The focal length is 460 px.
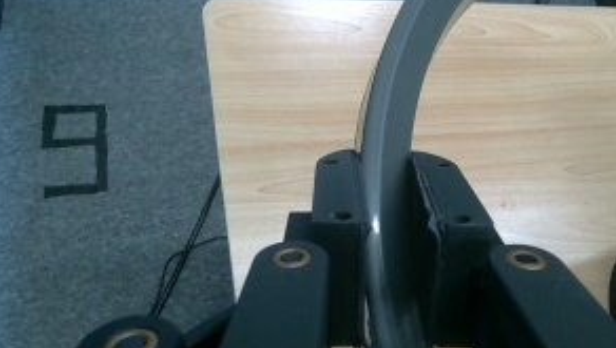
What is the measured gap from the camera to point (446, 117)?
0.429 m

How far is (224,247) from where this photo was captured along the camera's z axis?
986 mm

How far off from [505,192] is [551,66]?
0.592 feet

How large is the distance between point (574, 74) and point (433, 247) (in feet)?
1.649

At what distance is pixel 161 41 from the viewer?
3.909 feet

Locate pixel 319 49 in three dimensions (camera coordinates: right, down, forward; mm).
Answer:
(12, -117, 442)

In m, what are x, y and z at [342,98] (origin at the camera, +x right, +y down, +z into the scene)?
(0.033, -0.069, 0.421)

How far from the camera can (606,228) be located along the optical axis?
0.401 m

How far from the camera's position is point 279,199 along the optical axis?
367mm

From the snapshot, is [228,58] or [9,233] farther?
[9,233]

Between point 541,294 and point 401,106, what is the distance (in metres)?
0.057

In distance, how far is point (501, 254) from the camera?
0.074 m

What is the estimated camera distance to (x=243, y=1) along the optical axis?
1.487 ft

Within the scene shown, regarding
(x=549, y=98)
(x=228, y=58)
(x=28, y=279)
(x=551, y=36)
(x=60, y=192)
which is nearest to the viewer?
(x=228, y=58)

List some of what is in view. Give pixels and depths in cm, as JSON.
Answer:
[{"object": "taped number", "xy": [77, 148], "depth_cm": 103.8}]

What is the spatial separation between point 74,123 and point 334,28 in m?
0.807

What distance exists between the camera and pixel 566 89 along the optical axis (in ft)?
1.549

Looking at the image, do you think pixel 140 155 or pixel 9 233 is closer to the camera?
pixel 9 233
